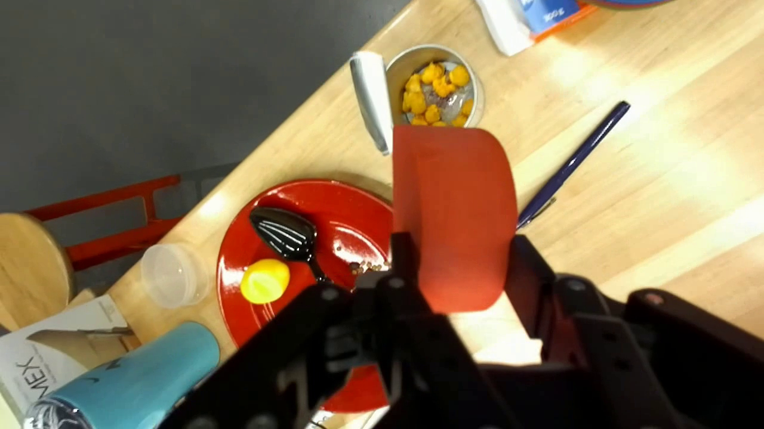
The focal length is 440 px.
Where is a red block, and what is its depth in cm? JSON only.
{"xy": [468, 208], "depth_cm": 15.3}
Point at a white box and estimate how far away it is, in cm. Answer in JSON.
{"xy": [24, 360], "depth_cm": 48.9}
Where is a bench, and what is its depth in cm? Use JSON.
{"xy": [668, 196], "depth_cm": 37.8}
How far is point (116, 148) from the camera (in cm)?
199.5
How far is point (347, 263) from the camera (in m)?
0.48
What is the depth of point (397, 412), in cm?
8.3
